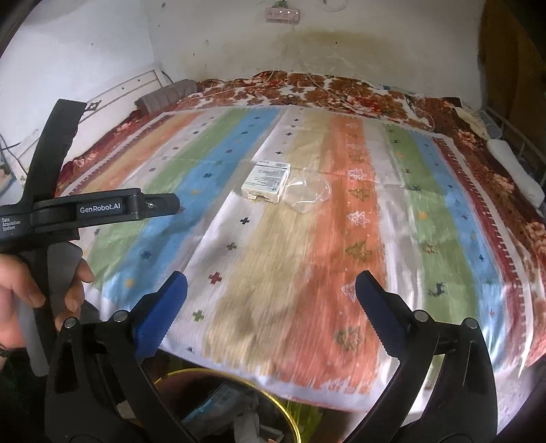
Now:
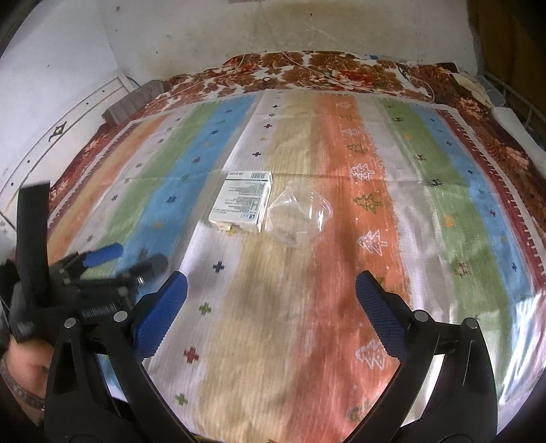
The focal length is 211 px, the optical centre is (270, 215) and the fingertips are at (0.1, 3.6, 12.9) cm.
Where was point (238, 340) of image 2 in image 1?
[255, 267]
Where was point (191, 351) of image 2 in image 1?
[215, 275]
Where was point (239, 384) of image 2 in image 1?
[251, 300]
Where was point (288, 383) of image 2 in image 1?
[290, 301]
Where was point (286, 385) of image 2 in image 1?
[288, 303]
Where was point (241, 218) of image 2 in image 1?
[266, 190]
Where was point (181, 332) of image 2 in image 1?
[209, 261]
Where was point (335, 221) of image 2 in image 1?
[333, 201]
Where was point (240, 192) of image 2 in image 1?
[266, 173]
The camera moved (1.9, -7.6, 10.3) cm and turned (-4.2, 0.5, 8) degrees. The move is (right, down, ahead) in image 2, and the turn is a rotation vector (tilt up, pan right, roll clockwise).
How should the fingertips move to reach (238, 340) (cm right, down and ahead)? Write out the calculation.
Same point in image 1: (255, 267)
Lens distortion: too large to triangulate
Depth ≈ 19.1 cm
Right of the camera ≈ -3.5 cm
Down from the camera ≈ 13.1 cm
Offset = (right, down, depth) − fingertips = (-3.5, 13.1, 19.1) − (0.1, 3.6, 12.9) = (-3.6, 9.5, 6.2) cm
Between the fingers? no
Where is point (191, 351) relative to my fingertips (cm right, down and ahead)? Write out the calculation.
Same point in image 1: (215, 275)
Lens distortion: too large to triangulate
Depth ≈ 18.4 cm
Right of the camera ≈ -8.8 cm
Down from the camera ≈ 15.0 cm
Offset = (right, down, depth) − fingertips = (-8.8, 15.0, 18.4) − (0.1, 3.6, 12.9) = (-8.9, 11.4, 5.5) cm
Between the fingers? no
